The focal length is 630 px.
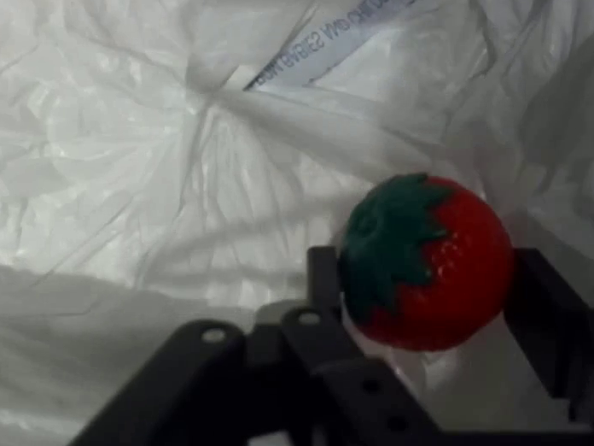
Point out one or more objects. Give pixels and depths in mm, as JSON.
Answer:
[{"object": "red toy strawberry", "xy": [433, 272], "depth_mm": 147}]

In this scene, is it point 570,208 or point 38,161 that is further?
point 38,161

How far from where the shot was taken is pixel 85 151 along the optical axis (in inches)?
8.06

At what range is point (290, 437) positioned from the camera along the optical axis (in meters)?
0.12

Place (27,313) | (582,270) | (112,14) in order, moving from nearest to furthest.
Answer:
(582,270)
(112,14)
(27,313)

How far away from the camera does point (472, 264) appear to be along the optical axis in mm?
147

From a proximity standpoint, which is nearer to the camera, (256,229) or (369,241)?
(369,241)

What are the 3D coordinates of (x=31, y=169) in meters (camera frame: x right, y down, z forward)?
(-0.087, -0.018, 0.206)

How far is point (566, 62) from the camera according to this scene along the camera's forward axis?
0.526ft

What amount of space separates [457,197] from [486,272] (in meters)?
0.02

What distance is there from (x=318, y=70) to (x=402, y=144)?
0.04 metres

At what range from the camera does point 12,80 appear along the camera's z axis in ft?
0.65

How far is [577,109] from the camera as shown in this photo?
0.16m

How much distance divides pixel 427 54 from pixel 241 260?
0.09 m

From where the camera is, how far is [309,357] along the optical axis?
0.11 meters

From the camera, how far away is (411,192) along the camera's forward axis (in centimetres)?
15.7

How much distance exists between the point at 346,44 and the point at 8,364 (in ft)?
0.47

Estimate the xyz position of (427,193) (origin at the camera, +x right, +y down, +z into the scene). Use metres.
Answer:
(0.033, -0.007, 0.155)
